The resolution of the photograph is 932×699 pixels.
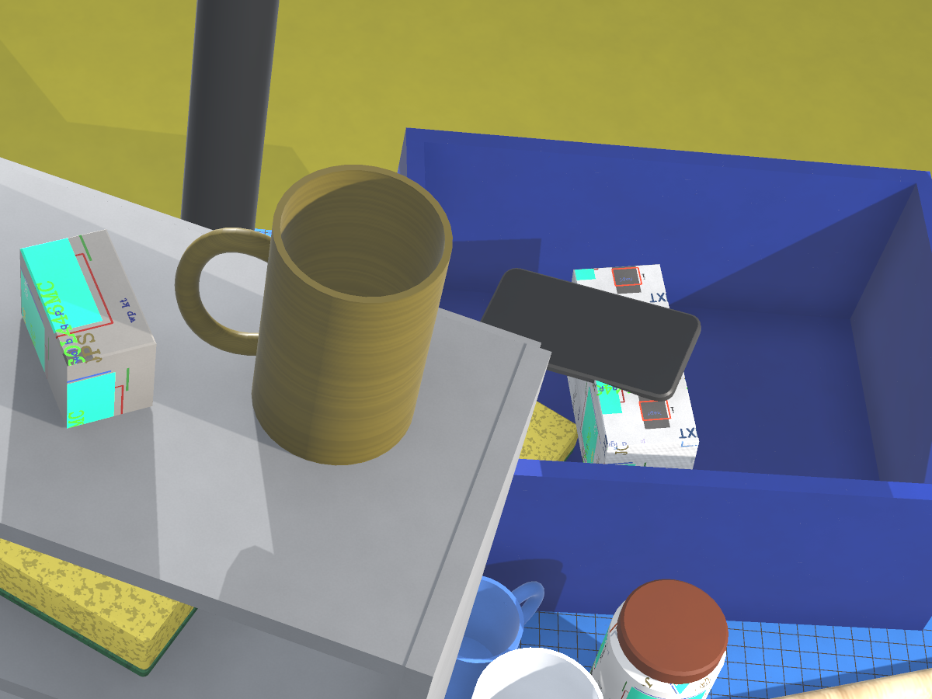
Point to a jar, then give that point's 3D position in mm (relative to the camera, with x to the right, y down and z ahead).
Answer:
(662,644), at (126, 188, 1332)

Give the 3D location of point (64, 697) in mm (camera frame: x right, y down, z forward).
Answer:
(-181, 157, 942)

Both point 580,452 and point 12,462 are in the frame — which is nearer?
point 12,462

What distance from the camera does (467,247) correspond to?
5.282ft

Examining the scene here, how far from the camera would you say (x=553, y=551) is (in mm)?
1423

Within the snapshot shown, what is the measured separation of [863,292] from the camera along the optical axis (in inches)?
65.76

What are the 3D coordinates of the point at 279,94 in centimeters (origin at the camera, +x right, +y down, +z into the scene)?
(-27.3, -37.3, 304.8)

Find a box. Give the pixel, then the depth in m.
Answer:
(87, 328), 0.848 m

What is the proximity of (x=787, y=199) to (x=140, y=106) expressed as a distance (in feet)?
5.251

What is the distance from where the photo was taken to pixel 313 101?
3050 mm

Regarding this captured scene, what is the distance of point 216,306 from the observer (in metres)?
0.922

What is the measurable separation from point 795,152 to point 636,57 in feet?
0.947

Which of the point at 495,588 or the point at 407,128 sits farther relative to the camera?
the point at 407,128

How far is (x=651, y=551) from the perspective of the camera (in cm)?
142.8

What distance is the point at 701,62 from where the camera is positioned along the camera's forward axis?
3229 mm

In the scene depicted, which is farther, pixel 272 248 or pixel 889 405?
pixel 889 405

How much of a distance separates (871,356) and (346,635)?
2.933ft

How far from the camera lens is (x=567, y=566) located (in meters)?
1.440

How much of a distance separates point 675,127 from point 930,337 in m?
1.649
